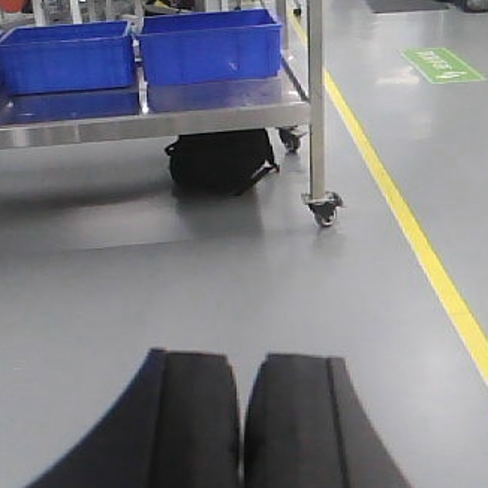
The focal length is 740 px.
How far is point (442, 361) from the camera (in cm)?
160.0
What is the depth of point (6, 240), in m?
2.29
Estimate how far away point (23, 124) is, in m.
2.04
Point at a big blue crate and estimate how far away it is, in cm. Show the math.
Position in the image: (222, 44)
Edges: (140, 52), (281, 42)
Size in the image = sqrt((281 - 140)^2 + (52 - 42)^2) = 141 px
Actual size ≈ 44.2 cm
Depth = focal length * actual size / size in the image = 740 * 44.2 / 141 = 232.0 cm
